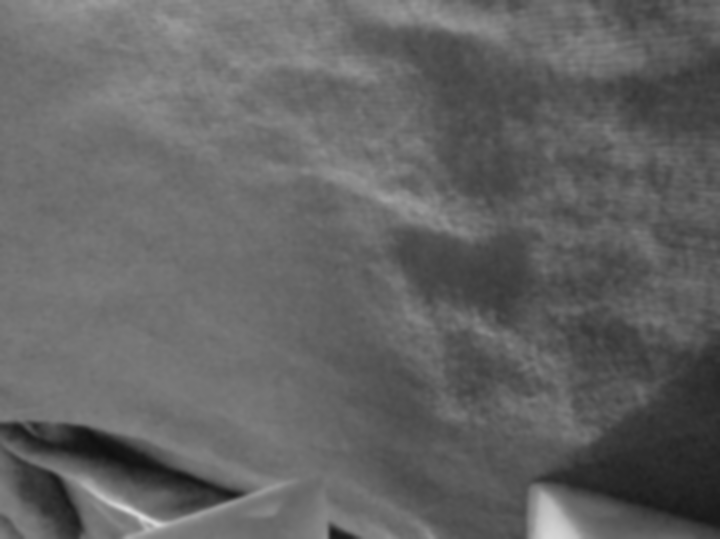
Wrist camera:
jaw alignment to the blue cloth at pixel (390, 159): 0.5 centimeters left, then 5.6 centimeters up
